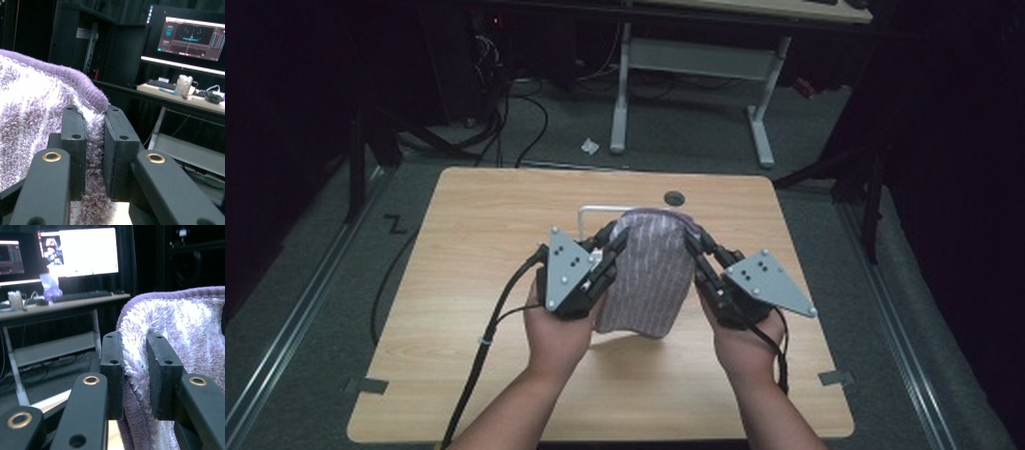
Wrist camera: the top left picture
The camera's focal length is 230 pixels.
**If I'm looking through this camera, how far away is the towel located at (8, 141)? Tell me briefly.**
10.1 cm.

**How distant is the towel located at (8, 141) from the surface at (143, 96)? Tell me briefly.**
It's about 107.1 cm.

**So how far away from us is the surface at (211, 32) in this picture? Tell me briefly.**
Around 152.2 cm.

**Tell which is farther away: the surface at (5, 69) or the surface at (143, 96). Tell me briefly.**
The surface at (143, 96), by depth.

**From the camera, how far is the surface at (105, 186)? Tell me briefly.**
Roughly 9.5 cm from the viewpoint.

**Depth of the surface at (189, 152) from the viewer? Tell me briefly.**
Approximately 168.5 cm.

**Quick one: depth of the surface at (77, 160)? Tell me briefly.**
About 7.8 cm from the camera.

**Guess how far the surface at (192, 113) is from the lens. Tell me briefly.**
That's 109.8 cm.

